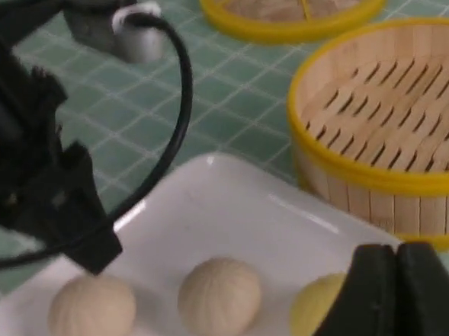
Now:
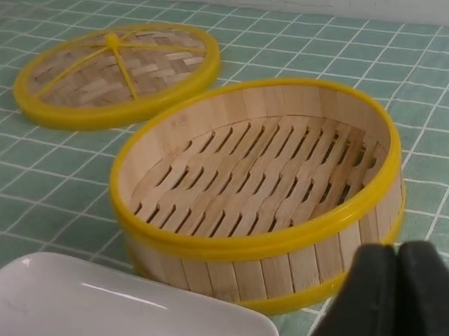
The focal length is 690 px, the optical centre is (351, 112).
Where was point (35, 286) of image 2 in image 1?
[214, 183]
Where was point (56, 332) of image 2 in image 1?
[229, 228]
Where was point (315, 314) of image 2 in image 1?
out of view
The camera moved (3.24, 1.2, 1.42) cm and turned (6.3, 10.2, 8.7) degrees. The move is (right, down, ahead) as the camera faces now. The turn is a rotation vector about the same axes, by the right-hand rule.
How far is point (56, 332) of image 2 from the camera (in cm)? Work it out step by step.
In image 1: (229, 228)
Lens distortion: small
Without the rotation = (229, 228) rotated by (-6.3, -10.2, -8.7) degrees = (119, 344)
Parallax in x = 119 - 56 = 63 px
Pixels from centre = 119 - 351 = -232 px
Depth = (focal length * move right - pixels from centre * move ahead) / parallax = (690 * 3.24 - (-232) * 1.42) / 63 = (2235.6 - (-329.44)) / 63 = 2565.04 / 63 = 40.7 cm
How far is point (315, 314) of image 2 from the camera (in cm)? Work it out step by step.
In image 1: out of view, so can't triangulate
Depth ≈ 44.0 cm
